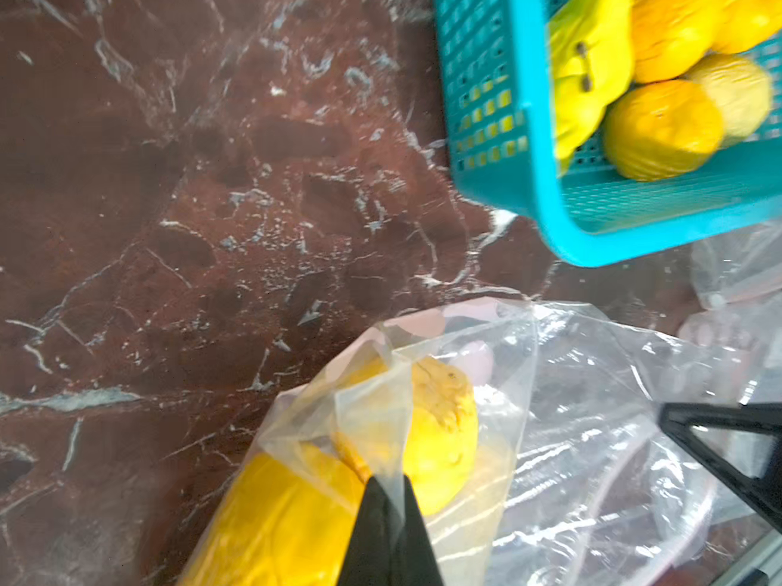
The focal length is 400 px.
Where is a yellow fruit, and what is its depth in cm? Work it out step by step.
Pixel: (664, 122)
Edges: (652, 84), (671, 176)
Size in pixels = √((671 − 652)² + (176 − 84)²) = 94 px
Real size ≈ 6.4 cm
Distance from the camera = focal length × real size / size in pixels = 400 × 6.4 / 94 = 27.2 cm
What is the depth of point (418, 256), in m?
0.253
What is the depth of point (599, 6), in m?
0.229
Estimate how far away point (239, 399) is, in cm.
20.7
